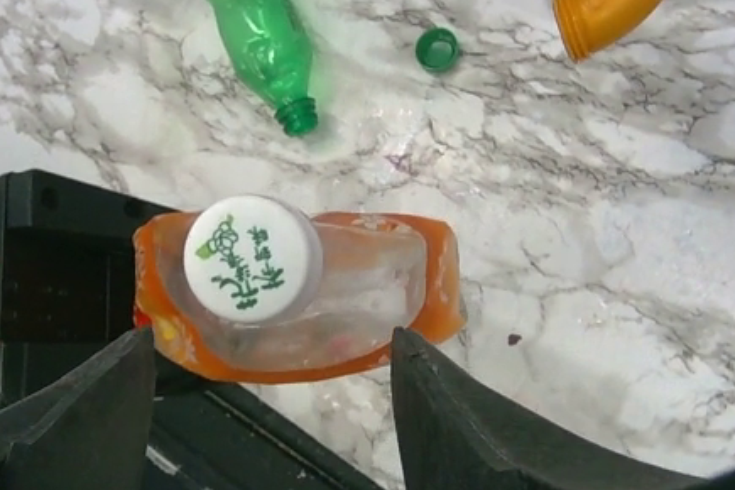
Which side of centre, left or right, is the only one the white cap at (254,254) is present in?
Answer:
left
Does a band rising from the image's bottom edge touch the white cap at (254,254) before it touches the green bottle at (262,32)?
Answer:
yes
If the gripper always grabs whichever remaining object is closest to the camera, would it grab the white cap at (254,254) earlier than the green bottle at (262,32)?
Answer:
yes
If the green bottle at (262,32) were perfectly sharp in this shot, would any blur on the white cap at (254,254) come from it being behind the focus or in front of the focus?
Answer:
in front of the focus
